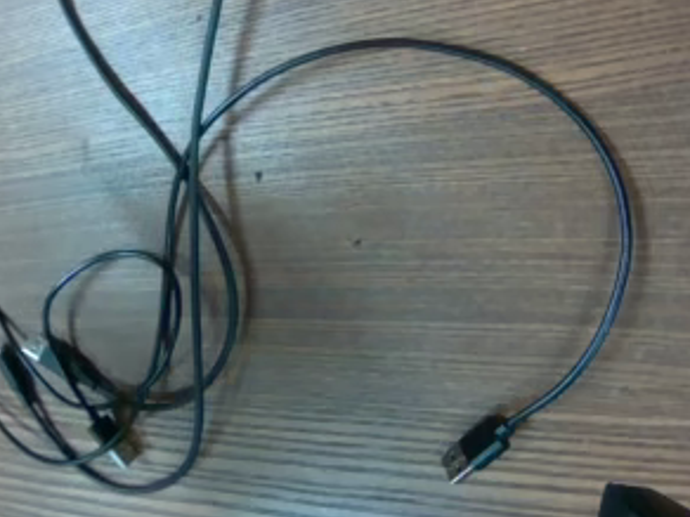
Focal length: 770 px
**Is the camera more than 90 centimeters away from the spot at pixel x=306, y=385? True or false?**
False

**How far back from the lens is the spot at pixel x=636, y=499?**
About 10 centimeters

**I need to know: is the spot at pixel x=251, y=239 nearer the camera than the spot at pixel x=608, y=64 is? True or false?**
False

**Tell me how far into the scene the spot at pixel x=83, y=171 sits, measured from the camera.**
About 38 centimeters

